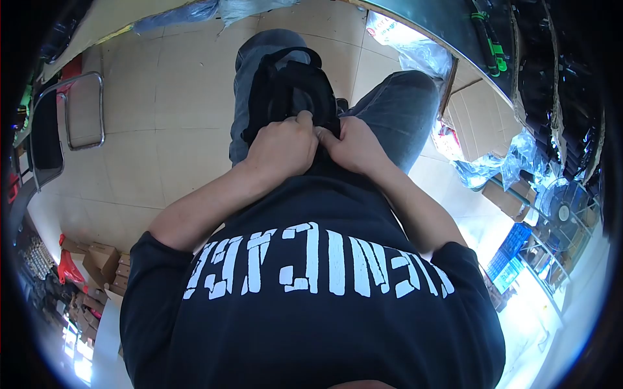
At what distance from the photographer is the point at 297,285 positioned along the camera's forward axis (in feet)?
0.469

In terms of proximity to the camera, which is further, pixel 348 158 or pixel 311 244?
pixel 348 158

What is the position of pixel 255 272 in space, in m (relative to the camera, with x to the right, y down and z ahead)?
(-0.048, 0.068, 0.153)

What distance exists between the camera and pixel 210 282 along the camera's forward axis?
0.151 m

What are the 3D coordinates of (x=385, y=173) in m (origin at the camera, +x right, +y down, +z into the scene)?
(0.104, -0.027, 0.266)

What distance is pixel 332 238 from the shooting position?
191mm

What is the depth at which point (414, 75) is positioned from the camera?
1.214 ft

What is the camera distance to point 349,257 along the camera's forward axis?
17.7 centimetres

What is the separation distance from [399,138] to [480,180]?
122.7cm

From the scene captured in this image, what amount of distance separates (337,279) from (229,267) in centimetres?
9.8

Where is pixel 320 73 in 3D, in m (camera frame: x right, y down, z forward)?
(0.010, -0.153, 0.222)

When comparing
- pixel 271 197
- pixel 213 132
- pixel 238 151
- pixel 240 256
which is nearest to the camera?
pixel 240 256

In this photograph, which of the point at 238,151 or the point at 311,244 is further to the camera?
the point at 238,151

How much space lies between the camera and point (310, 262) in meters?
0.165

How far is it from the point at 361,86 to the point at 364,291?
4.302 ft

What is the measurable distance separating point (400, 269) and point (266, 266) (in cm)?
13.3

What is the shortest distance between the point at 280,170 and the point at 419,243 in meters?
0.250

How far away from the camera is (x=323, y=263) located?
0.556 ft

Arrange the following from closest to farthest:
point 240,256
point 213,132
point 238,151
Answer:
point 240,256, point 238,151, point 213,132

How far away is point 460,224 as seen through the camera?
1631 millimetres

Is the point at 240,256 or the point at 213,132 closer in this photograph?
the point at 240,256

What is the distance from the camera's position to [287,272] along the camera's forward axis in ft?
0.502

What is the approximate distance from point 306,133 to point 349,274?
0.183 metres
